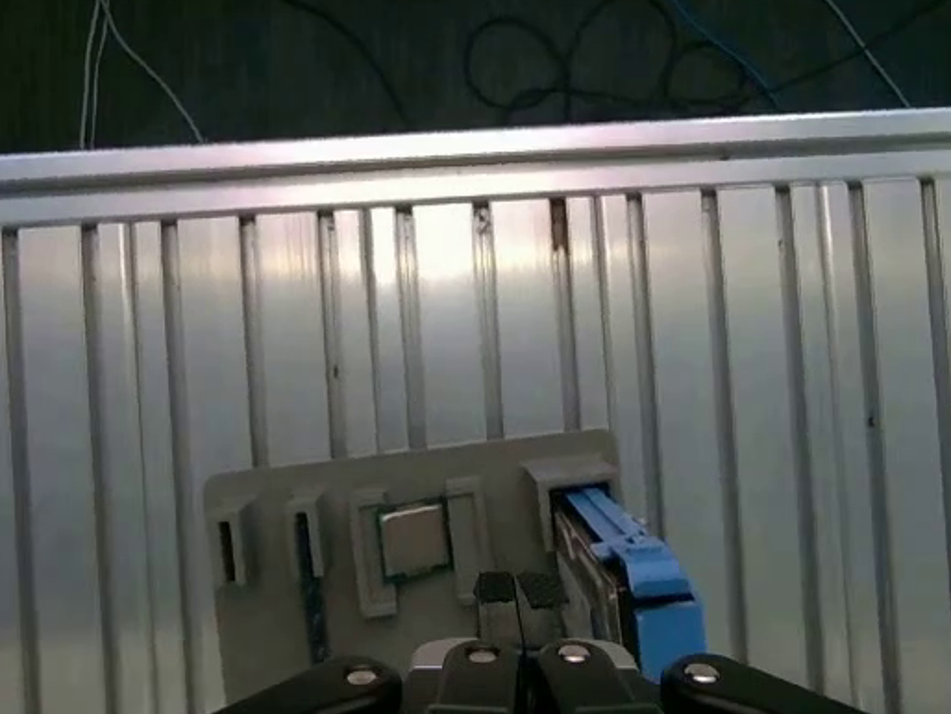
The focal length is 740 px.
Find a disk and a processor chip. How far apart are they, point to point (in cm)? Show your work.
Disk: pixel (624, 565), depth ≈ 22.2 cm
Processor chip: pixel (413, 542), depth ≈ 35.6 cm
Gap in the image plane ≈ 8.1 cm
Depth gap = 35.6 - 22.2 = 13.4 cm
Total distance = sqrt(gap in the image plane^2 + depth gap^2) = sqrt(8.1^2 + 13.4^2) = 15.7 cm
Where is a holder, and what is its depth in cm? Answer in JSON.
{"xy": [278, 509], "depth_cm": 36.2}
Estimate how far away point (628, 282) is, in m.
0.381
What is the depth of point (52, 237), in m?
0.371
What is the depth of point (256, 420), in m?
0.375
